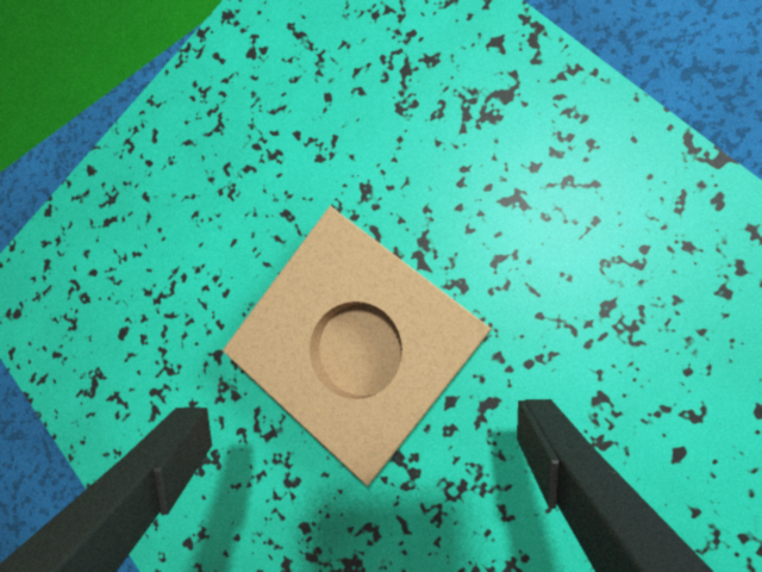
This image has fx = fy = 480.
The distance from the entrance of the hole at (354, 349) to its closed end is 1.1 cm.
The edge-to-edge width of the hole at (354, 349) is 3.6 cm.
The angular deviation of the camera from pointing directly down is 15°.
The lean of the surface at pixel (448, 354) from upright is 90°.
